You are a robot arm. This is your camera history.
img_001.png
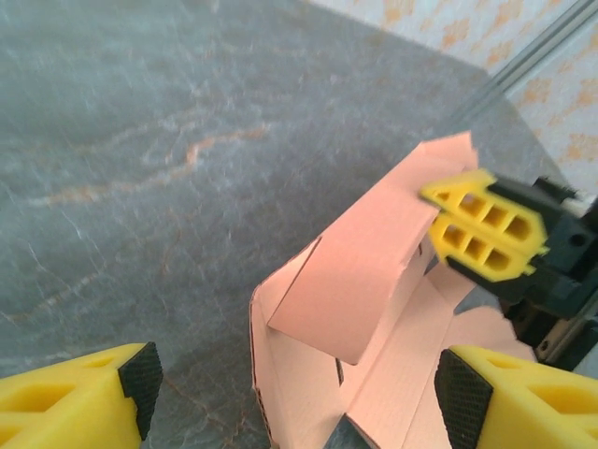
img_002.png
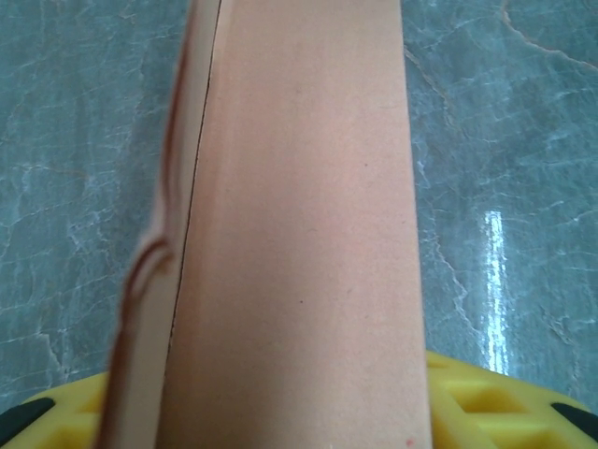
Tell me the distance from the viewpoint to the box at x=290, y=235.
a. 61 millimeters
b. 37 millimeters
a
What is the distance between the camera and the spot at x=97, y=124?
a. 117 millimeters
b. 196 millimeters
b
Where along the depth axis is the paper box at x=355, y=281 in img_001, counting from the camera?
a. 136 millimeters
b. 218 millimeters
a
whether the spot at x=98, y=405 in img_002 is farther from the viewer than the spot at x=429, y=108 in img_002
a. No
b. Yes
a
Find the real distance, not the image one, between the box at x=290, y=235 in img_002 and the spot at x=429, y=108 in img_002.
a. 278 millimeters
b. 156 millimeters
b
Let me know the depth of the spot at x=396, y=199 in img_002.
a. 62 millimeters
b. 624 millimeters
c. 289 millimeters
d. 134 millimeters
a
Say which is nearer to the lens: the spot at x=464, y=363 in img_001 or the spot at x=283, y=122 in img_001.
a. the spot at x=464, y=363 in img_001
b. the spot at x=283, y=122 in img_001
a
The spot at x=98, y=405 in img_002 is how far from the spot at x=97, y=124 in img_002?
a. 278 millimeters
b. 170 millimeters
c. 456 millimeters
b
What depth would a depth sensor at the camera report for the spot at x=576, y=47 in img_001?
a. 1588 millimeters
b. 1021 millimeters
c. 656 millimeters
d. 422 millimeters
c
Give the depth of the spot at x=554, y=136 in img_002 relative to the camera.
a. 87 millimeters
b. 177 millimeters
b
